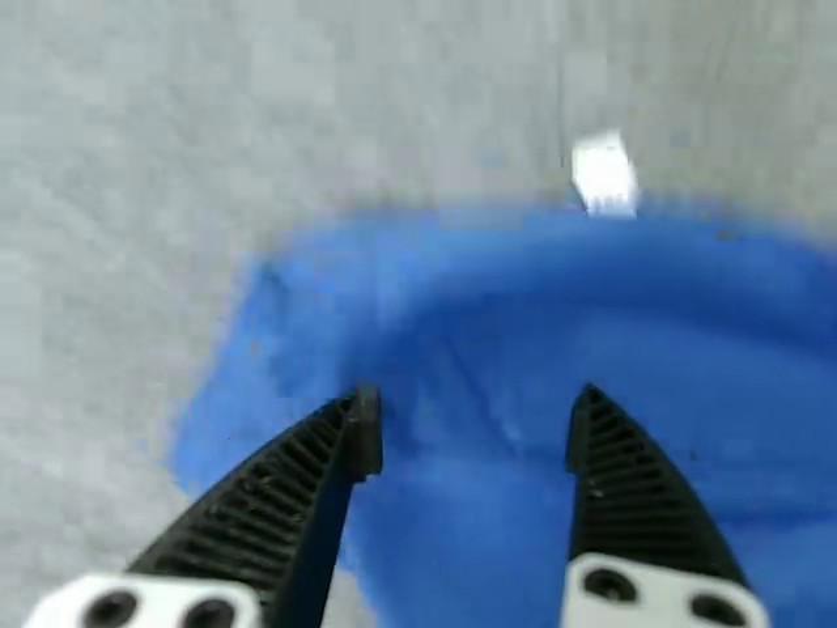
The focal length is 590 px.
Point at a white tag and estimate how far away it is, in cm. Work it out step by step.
Pixel: (603, 174)
Edge pixels: (576, 187), (633, 168)
Size in pixels = √((633 − 576)² + (187 − 168)²) = 60 px
True size ≈ 1.7 cm
Distance = focal length × true size ÷ size in pixels = 590 × 1.7 ÷ 60 = 16.7 cm
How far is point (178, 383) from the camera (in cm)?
16.8
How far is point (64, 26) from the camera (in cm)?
15.7
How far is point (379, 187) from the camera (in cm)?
16.3
